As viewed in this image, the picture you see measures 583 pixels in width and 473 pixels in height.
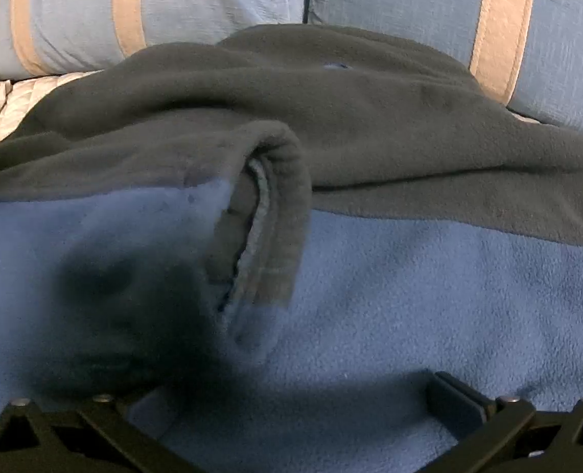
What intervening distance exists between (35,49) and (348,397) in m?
0.53

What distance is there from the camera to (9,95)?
0.41m

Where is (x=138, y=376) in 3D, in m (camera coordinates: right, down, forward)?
(-0.055, 0.048, 0.122)

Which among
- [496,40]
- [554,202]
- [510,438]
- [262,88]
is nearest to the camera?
[510,438]

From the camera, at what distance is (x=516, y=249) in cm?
15.5

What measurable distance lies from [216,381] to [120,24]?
38.7 centimetres

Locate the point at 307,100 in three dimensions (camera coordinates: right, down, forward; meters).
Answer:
(0.008, -0.073, 0.195)

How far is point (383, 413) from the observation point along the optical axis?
0.12 metres

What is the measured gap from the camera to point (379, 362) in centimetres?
13.3

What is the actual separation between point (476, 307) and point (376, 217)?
63 millimetres

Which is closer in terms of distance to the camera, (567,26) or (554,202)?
(554,202)

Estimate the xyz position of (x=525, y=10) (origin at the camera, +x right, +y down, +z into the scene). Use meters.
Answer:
(0.178, -0.188, 0.221)

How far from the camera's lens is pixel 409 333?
0.456 ft

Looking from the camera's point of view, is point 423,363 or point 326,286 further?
point 326,286

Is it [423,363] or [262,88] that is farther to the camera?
[262,88]

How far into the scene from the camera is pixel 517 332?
0.440ft

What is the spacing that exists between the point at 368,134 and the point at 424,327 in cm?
9.7

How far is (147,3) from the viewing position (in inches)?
12.44

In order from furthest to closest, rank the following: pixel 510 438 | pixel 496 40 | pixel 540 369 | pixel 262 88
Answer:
1. pixel 496 40
2. pixel 262 88
3. pixel 540 369
4. pixel 510 438

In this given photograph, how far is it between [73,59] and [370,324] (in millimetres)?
463

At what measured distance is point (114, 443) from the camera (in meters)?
0.06

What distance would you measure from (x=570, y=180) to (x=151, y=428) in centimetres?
21.8

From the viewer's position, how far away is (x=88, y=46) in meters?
0.36
